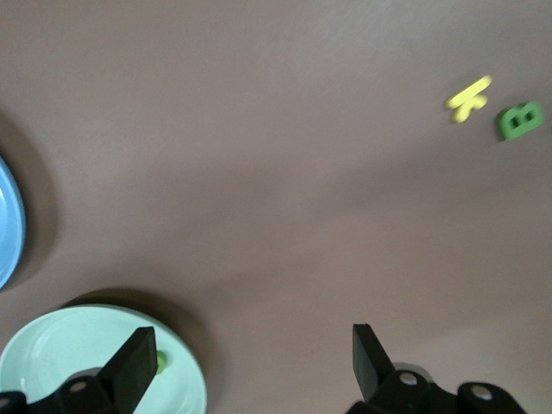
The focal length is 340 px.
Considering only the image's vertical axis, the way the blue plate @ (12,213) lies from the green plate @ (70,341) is up.
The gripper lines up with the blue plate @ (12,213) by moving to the left.
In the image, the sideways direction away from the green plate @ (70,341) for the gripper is right.
